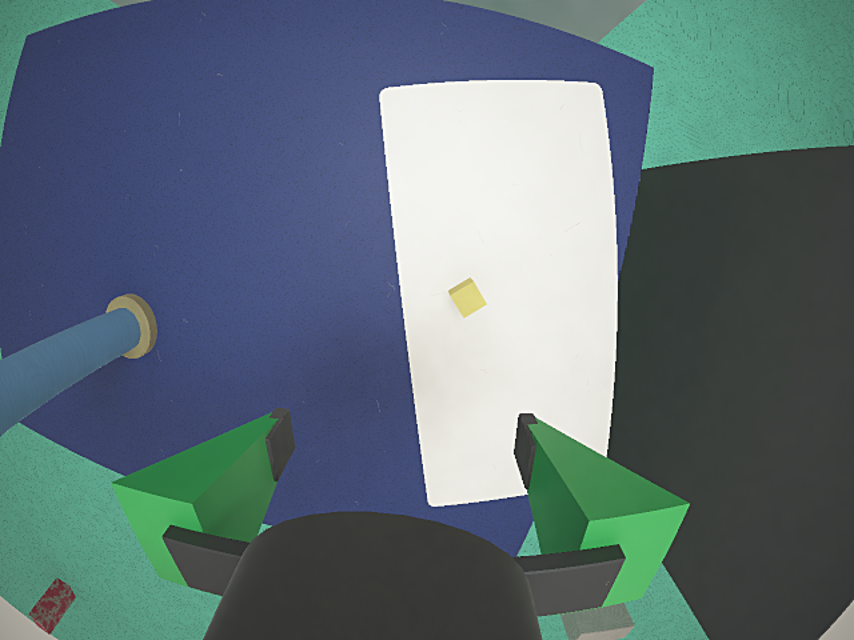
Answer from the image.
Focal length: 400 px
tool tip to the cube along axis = 283 mm
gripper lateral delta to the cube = Right 52 mm
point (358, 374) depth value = 481 mm
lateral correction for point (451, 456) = Right 41 mm
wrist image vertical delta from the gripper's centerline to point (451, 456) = Down 231 mm
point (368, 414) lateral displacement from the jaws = Left 66 mm
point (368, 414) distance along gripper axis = 307 mm
